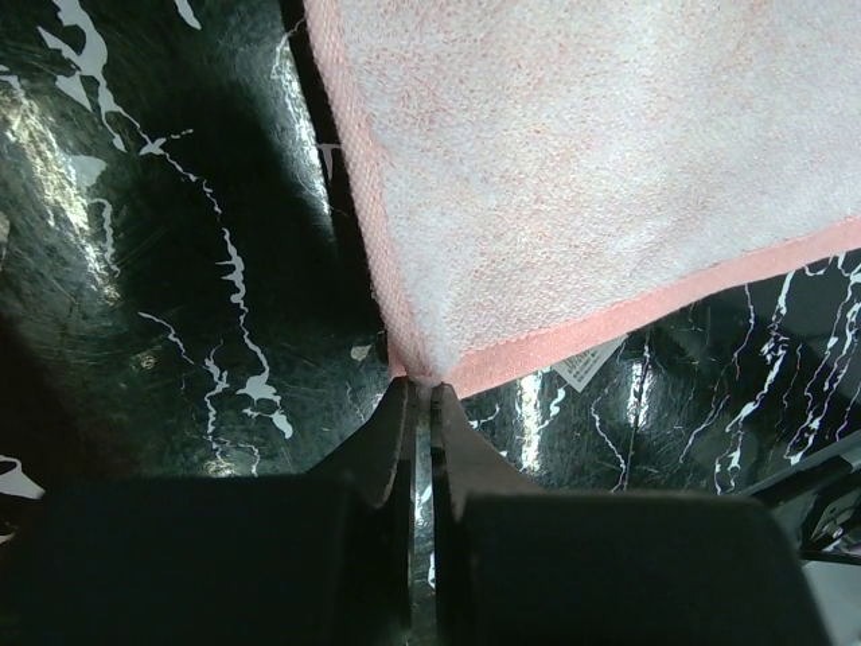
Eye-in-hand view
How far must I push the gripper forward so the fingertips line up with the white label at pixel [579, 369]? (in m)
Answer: Around 0.037 m to go.
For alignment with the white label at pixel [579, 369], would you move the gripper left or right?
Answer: Confirmed: right.
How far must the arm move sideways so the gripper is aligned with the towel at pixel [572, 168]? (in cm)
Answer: Something like 4.1 cm to the right.
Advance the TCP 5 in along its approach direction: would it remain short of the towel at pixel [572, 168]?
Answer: no
